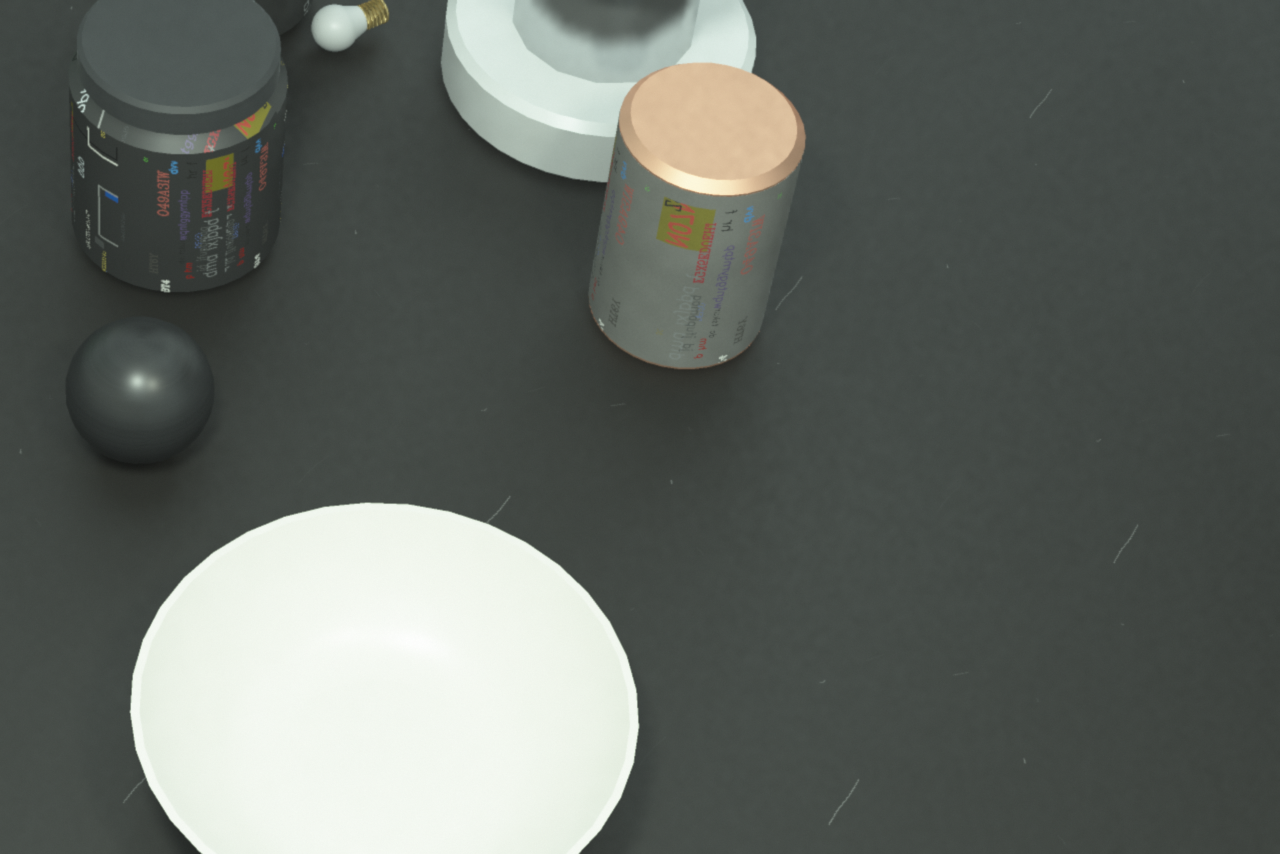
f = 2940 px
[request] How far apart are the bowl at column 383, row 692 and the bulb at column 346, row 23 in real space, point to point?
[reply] 13.7 inches.
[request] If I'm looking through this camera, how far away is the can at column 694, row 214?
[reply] 44.9 inches.
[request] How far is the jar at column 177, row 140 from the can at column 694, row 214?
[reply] 7.9 inches.
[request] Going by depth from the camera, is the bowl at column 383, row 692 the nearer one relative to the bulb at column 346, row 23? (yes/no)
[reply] Yes.
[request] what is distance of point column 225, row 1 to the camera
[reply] 45.9 inches.
